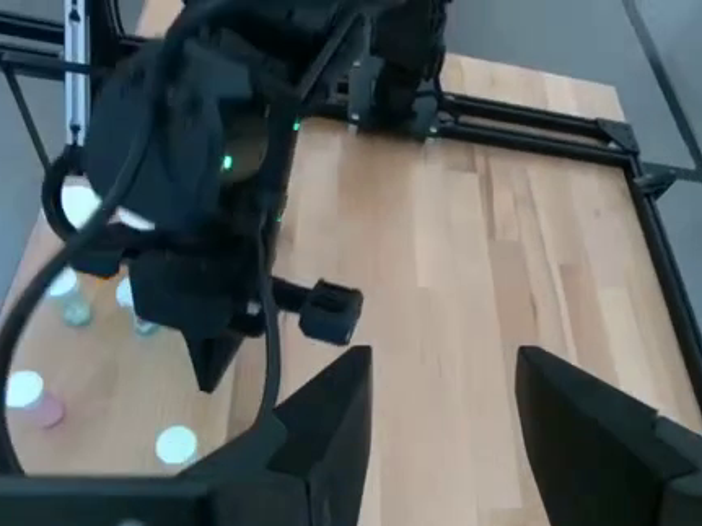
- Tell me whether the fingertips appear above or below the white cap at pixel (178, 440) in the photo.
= above
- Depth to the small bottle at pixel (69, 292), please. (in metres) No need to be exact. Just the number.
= 0.41
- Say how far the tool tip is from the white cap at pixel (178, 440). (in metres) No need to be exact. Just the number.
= 0.31
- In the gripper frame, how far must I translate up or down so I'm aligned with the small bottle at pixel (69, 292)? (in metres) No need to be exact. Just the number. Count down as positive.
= 0.09
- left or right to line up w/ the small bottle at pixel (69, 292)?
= left
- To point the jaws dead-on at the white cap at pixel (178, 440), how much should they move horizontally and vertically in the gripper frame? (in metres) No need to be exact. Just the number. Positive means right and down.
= (-0.16, 0.17)
